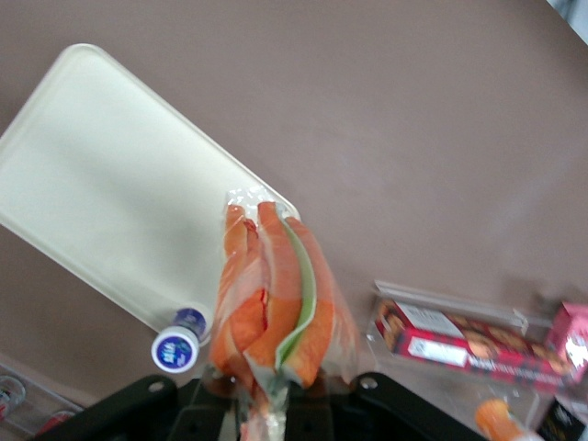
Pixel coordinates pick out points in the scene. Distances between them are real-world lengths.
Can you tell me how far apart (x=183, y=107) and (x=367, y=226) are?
0.30 metres

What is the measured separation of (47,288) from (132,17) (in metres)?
0.39

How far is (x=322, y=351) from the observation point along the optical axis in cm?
12.0

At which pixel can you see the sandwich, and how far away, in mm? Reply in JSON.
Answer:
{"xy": [271, 303], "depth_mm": 133}

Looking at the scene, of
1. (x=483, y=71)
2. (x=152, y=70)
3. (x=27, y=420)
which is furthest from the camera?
(x=27, y=420)

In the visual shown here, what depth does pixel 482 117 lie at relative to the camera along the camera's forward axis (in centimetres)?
50.5

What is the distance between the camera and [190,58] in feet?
1.53

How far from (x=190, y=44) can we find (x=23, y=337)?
0.48 m

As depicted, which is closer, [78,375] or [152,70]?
[152,70]

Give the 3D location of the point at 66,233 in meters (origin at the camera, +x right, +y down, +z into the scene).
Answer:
(-0.322, 0.018, 0.489)

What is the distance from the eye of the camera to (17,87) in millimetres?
456

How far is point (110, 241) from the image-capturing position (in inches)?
19.43

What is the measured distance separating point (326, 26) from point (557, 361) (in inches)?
20.96

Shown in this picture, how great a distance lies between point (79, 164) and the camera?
1.560 feet

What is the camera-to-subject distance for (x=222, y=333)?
0.13 m

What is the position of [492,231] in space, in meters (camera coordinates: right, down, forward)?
(0.295, 0.015, 0.533)

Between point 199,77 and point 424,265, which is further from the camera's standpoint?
point 424,265

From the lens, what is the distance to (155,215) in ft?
1.61
